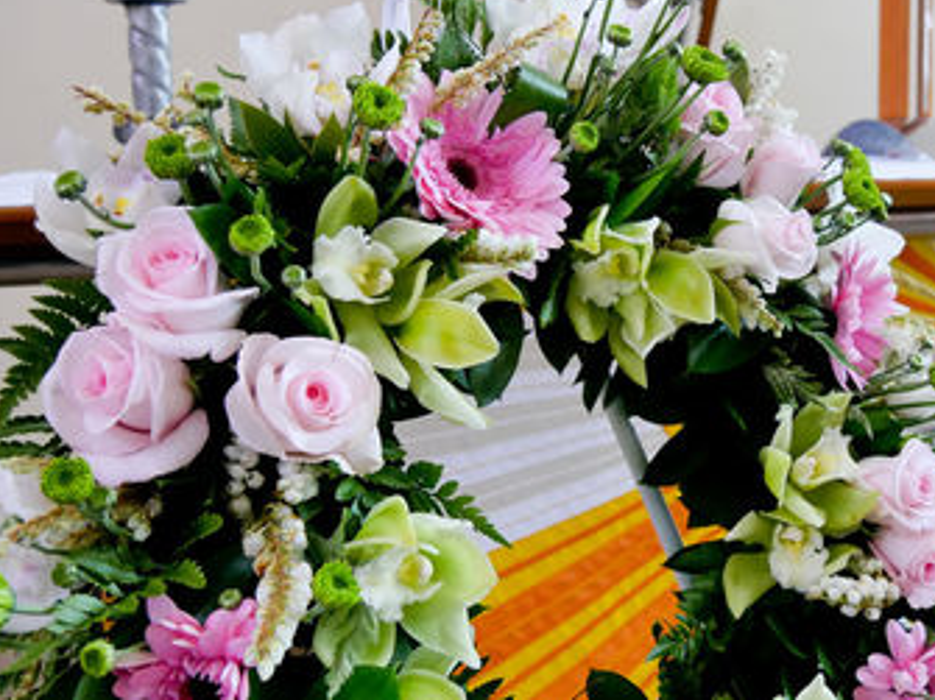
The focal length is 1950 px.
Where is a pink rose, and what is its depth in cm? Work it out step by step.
Location: (124, 405)
Endpoints: (62, 350), (185, 464)
Size in pixels = sqrt((185 - 62)^2 + (464 - 350)^2) = 168 px
True size ≈ 7.5 cm
Distance from the camera = focal length * true size / size in pixels = 1950 * 7.5 / 168 = 87.1 cm
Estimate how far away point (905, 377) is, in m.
1.125
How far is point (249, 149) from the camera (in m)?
0.959
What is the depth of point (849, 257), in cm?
110.7
